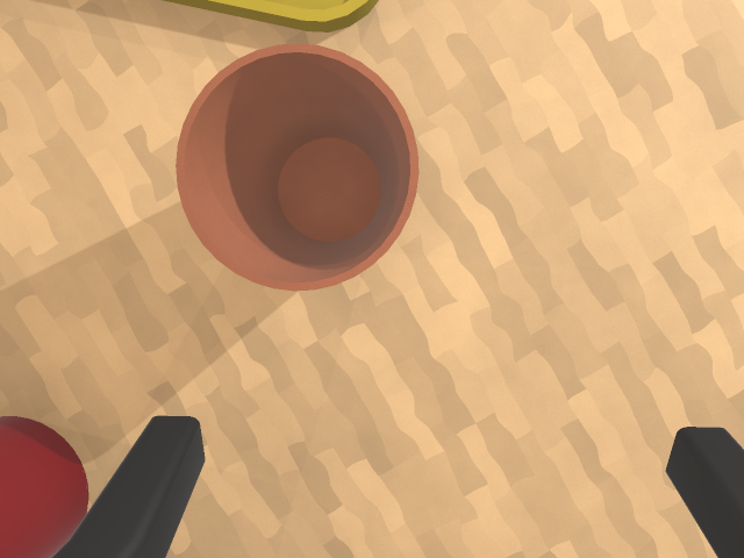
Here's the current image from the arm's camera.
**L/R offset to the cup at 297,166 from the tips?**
It comes to 5.7 cm to the left.

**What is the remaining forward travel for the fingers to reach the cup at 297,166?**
21.9 cm or so.

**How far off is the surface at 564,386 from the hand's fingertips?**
23.0 cm in a straight line.

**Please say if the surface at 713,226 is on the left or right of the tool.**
I'd say right.

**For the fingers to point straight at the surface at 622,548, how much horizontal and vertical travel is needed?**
12.4 cm to the right and 19.8 cm down, roughly.

